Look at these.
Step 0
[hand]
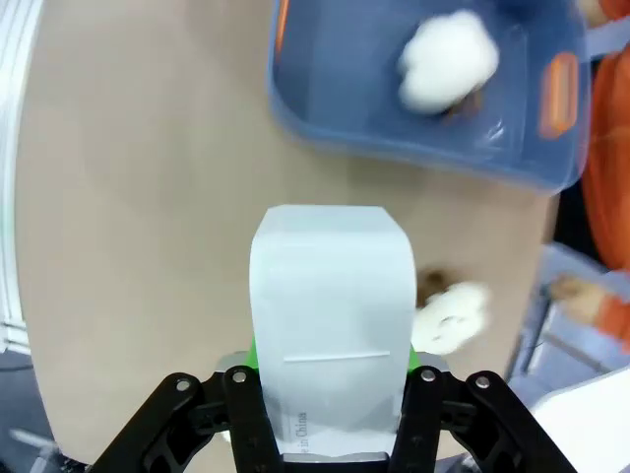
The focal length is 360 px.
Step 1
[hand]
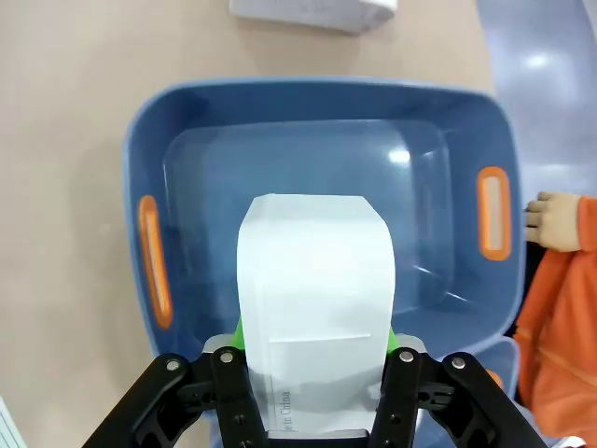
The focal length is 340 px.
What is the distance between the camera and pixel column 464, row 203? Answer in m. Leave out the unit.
0.295
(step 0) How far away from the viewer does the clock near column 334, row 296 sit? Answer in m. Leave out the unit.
0.091
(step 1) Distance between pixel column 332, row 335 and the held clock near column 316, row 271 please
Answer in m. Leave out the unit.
0.021
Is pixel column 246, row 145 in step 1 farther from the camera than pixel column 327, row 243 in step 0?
yep
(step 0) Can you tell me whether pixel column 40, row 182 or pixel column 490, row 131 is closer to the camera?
pixel column 40, row 182
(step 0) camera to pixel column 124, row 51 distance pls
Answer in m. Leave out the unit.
0.245
